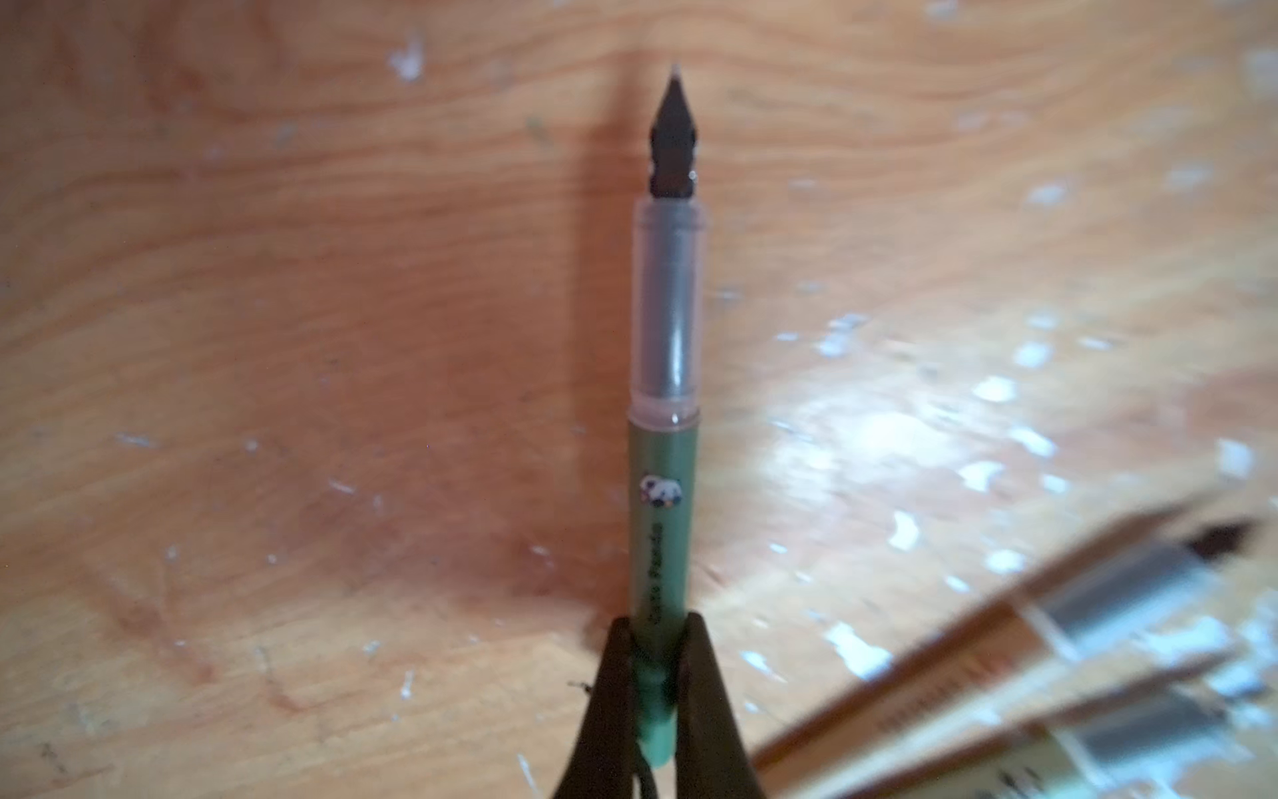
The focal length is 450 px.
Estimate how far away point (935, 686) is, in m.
0.102
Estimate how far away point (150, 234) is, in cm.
7.6
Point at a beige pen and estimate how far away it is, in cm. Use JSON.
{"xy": [912, 711], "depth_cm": 10.2}
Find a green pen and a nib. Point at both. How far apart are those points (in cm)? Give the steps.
Green pen: pixel (663, 301), depth ≈ 6.4 cm
Nib: pixel (667, 137), depth ≈ 6.0 cm
Gap in the image plane ≈ 2.0 cm
Depth gap = 6.4 - 6.0 = 0.4 cm
Total distance = √(gap in the image plane² + depth gap²) = √(2.0² + 0.4²) = 2.0 cm
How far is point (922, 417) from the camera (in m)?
0.087
